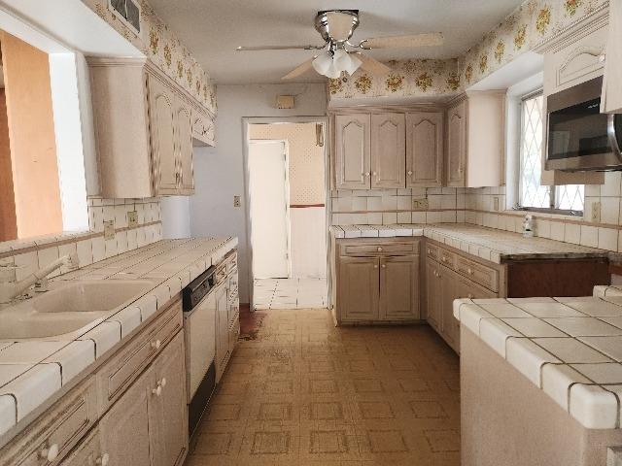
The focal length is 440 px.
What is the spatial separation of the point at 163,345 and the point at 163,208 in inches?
85.8

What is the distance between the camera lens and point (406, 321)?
13.2 ft

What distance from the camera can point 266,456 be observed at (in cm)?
212

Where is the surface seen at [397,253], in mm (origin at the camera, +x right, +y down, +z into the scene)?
(776, 188, 3926)

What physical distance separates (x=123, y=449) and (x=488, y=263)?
2151 mm

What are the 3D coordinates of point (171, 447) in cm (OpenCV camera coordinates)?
(-57, 88, 178)

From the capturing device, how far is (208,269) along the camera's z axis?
8.42ft

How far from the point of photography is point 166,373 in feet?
5.77

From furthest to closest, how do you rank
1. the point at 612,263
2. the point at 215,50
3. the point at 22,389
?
the point at 215,50
the point at 612,263
the point at 22,389

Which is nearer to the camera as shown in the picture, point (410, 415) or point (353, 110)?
point (410, 415)

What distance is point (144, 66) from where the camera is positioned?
252cm

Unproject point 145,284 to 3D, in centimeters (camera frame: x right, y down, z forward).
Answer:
(-71, 22, 185)

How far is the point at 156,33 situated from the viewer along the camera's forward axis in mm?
2764

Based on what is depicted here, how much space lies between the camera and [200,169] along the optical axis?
15.1ft

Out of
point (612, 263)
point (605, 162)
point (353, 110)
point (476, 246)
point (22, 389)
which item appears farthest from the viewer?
point (353, 110)

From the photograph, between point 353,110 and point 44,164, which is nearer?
point 44,164

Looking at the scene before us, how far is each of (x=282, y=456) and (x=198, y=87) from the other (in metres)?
2.99

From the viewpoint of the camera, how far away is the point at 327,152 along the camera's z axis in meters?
4.29

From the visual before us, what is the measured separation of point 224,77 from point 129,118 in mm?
1913

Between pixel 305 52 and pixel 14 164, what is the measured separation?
227cm

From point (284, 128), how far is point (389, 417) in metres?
4.58

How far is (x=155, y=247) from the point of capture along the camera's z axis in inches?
121

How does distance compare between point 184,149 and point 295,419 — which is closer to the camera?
point 295,419
